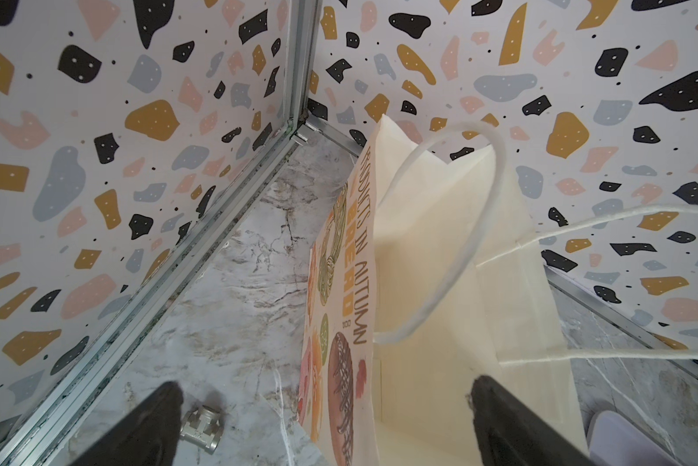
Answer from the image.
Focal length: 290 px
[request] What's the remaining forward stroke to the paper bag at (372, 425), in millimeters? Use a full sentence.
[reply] Measured along the approach axis, the fingertips are short of the paper bag at (372, 425) by 19 millimeters.
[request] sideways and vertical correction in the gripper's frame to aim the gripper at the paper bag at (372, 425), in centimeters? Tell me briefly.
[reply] It's 2 centimeters to the right and 4 centimeters down.
